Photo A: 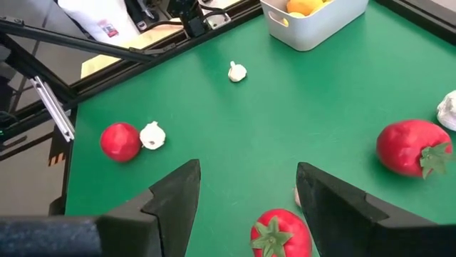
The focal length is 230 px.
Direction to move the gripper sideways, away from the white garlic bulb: left.
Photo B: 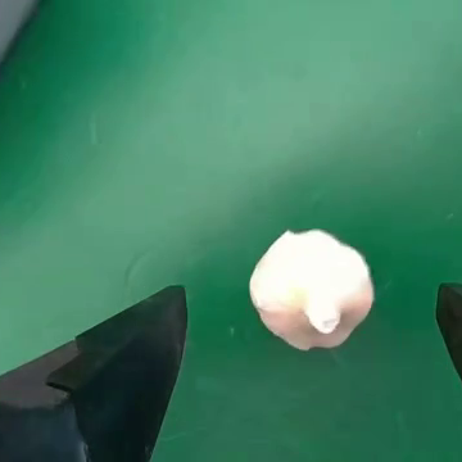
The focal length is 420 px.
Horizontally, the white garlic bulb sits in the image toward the right.
